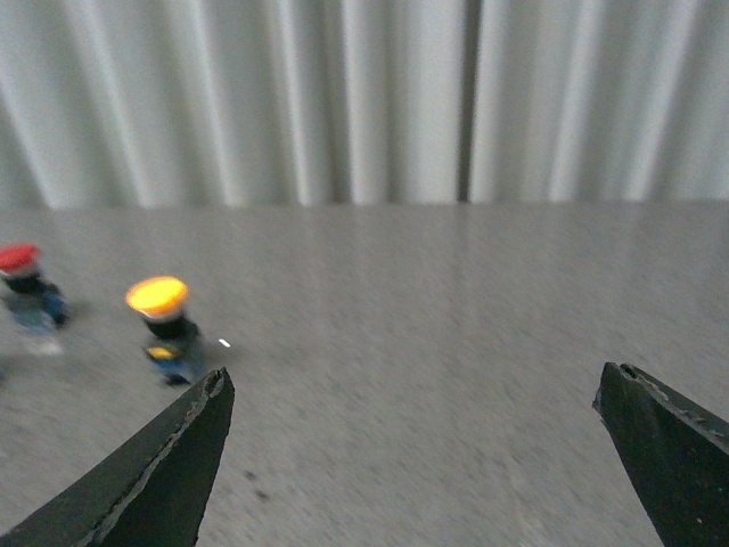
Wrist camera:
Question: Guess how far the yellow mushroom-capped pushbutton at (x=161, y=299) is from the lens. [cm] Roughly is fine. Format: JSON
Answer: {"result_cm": 30}

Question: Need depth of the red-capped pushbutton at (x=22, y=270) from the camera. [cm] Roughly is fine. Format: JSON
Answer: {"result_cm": 38}

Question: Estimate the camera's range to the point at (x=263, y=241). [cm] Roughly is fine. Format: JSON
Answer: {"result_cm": 57}

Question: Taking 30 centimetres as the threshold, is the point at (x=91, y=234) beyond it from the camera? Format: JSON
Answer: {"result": true}

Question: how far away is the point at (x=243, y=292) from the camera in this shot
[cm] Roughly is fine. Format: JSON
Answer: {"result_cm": 46}

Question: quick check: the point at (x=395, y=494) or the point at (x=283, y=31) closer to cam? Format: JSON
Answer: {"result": "point at (x=395, y=494)"}

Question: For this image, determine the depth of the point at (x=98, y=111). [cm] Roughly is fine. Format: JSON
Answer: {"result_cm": 65}

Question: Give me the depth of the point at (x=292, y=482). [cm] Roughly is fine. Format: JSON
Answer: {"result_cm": 26}

